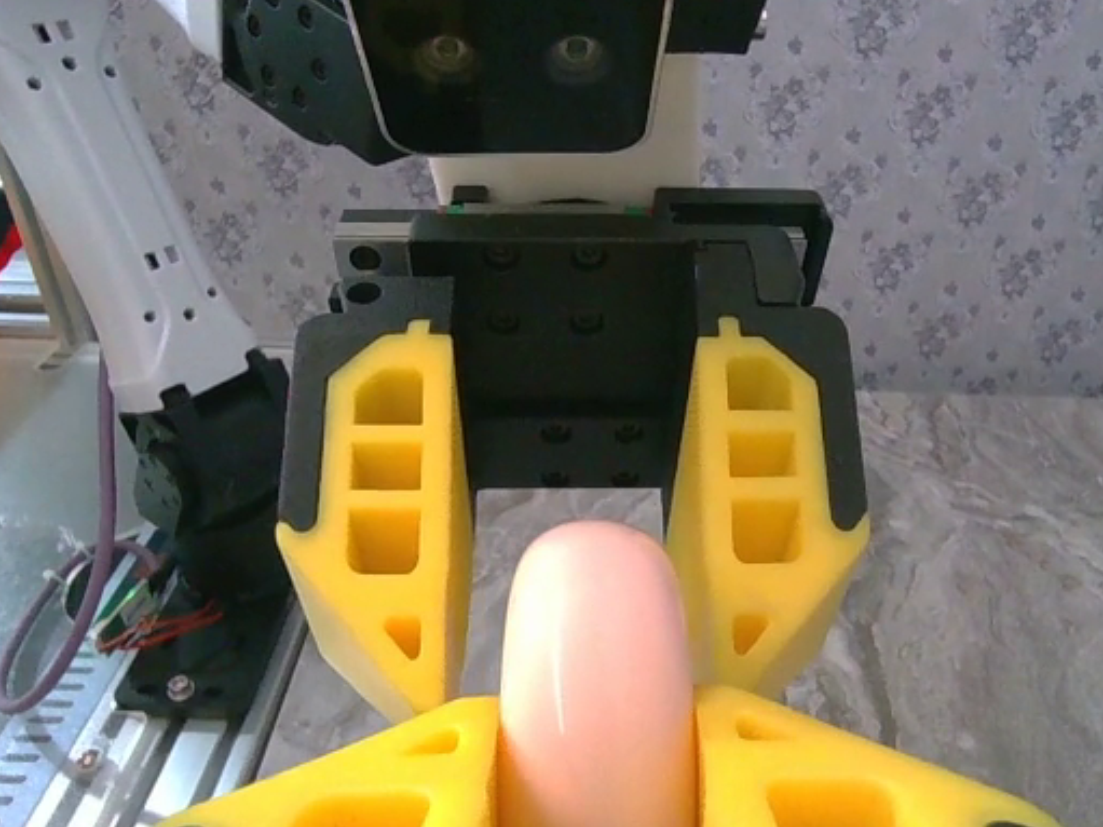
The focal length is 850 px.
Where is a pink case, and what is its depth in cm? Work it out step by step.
Location: (590, 655)
Endpoints: (501, 727), (693, 727)
Size in the image = 693 - 501 = 192 px
Physical size ~ 1.8 cm
Depth = focal length * physical size / size in the image = 850 * 1.8 / 192 = 8.0 cm
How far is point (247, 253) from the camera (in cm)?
73.5
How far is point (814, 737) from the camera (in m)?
0.08
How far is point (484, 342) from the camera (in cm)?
16.6
